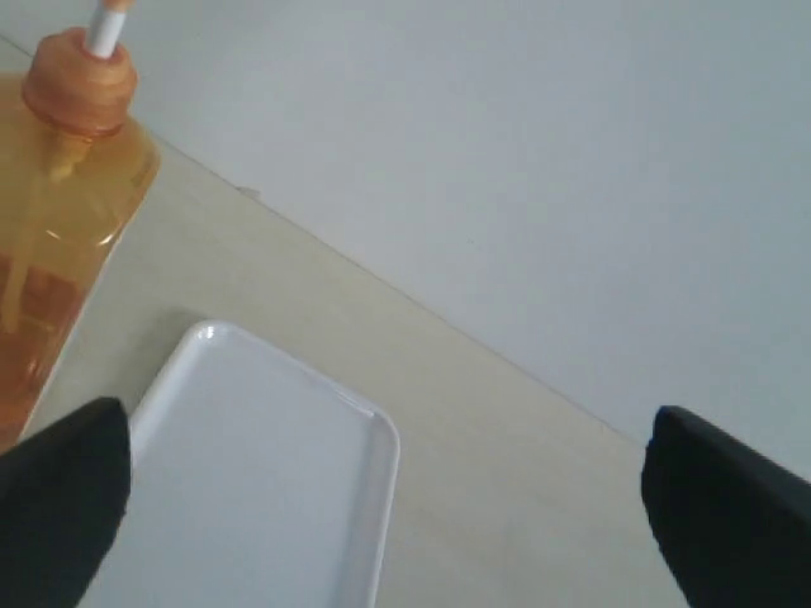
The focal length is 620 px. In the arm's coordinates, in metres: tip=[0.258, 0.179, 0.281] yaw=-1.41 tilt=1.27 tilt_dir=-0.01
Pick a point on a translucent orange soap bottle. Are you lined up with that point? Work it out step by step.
Translucent orange soap bottle: pixel (77, 158)
Spot straight below the gripper: below the picture
Error right in the picture ≈ -0.095 m
Error up in the picture ≈ 0.135 m
Picture right, in the arm's axes = (cos(yaw), sin(yaw)) = (cos(-1.41), sin(-1.41)) = (0.160, -0.987)
Picture up, in the arm's axes = (-sin(yaw), cos(yaw)) = (0.987, 0.160)
Move = error right × picture right + error up × picture up = -0.095 × (0.160, -0.987) + 0.135 × (0.987, 0.160) = (0.118, 0.115) m
Goal = tip + move = (0.258, 0.179) + (0.118, 0.115) = (0.376, 0.294) m
Distance to move = √(0.118² + 0.115²) = 0.165 m
Lined up (within 0.02 m)? 0.165 ≥ 0.02, so no
